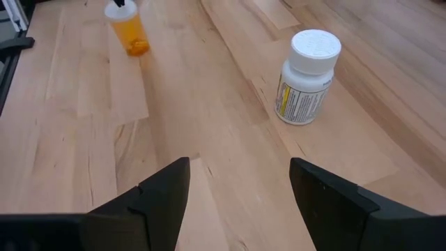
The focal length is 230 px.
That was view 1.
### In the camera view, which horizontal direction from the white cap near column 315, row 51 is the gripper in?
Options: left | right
left

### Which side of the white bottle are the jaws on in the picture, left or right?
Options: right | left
left

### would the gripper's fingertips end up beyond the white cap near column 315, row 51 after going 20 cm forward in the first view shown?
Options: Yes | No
Yes

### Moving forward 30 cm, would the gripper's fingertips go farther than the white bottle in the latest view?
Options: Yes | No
Yes

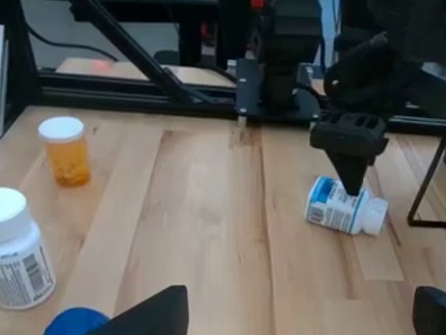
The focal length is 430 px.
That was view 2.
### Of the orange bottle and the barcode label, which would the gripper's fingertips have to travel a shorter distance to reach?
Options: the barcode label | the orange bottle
the barcode label

